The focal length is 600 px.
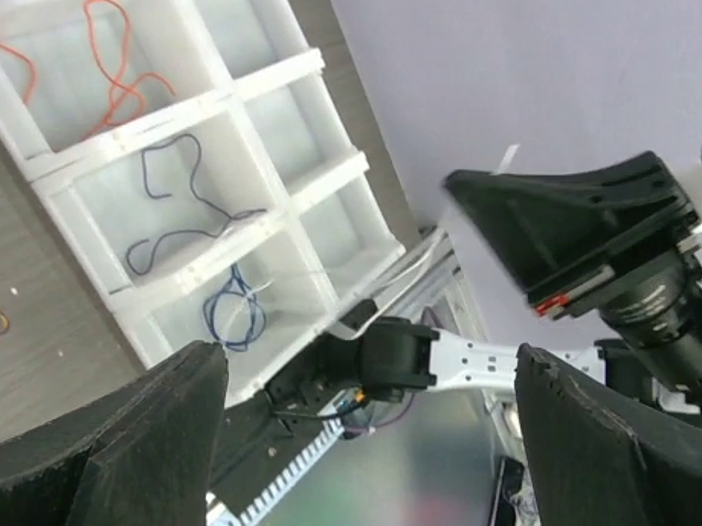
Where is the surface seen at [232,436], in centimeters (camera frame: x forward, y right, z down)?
(61.0, -12.0, 17.7)

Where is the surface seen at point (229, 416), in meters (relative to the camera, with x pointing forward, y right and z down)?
(0.611, -0.123, 0.157)

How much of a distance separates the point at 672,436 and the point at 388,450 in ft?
2.375

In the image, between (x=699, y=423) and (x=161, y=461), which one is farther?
(x=699, y=423)

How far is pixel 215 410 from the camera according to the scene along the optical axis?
0.142m

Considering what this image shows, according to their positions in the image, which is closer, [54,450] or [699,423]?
[54,450]

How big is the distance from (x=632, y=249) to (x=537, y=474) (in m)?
0.227

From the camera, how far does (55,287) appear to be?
510 mm

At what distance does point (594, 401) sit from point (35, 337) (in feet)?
1.618

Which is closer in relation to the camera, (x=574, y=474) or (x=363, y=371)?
(x=574, y=474)

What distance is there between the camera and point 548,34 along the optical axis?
2.315 ft

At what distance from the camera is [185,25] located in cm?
54.0

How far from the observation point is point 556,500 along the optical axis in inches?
4.44

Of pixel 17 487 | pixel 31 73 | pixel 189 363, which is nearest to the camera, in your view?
pixel 17 487

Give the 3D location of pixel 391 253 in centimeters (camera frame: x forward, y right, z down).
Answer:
(71.7, 4.9, -1.0)

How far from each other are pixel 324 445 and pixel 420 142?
449mm

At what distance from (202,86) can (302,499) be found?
0.447 m

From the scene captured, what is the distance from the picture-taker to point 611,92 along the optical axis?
69.3 cm

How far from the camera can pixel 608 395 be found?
103 millimetres

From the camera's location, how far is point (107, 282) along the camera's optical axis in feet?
1.655

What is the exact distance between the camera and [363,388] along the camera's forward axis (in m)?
0.626

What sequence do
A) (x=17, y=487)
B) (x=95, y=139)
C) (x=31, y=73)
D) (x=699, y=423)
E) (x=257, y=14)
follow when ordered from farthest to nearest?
(x=257, y=14) → (x=31, y=73) → (x=95, y=139) → (x=699, y=423) → (x=17, y=487)

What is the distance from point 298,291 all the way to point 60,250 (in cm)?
22.5
